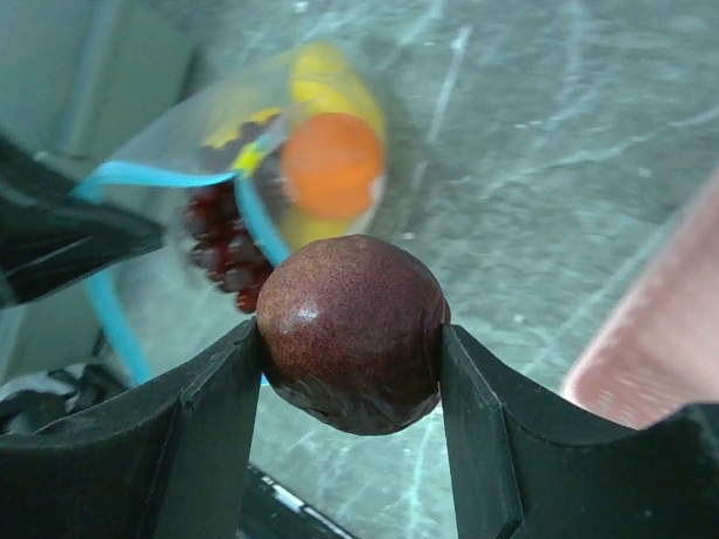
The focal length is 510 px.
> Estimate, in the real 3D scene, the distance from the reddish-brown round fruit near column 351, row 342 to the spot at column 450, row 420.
Around 0.031 metres.
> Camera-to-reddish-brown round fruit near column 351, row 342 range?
That's 0.130 metres.
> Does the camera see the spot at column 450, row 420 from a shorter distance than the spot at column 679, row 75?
yep
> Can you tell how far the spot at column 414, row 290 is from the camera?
0.138 metres or so.
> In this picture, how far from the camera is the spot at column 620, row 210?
Estimated at 0.343 metres.
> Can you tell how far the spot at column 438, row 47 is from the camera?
Close to 0.419 metres.
